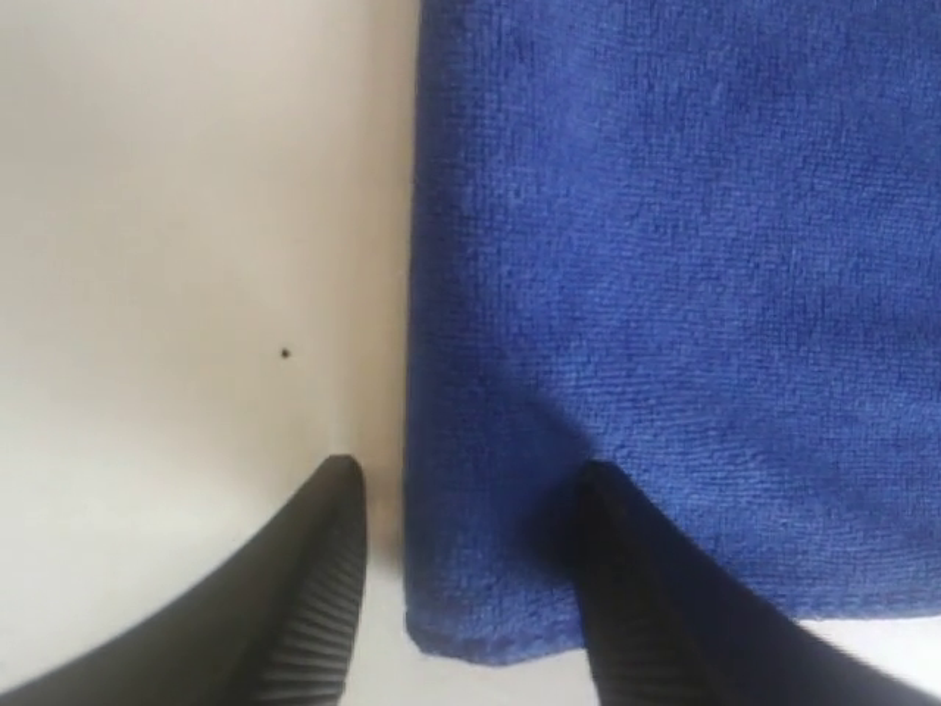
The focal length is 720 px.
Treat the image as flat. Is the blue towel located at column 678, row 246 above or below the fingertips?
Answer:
Above.
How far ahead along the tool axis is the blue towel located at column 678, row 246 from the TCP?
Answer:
2.2 cm.
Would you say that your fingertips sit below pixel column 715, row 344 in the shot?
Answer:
Yes.
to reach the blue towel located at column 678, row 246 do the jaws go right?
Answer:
Yes.
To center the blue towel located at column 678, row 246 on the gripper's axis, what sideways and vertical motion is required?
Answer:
Right by 3.7 cm / up by 4.0 cm.
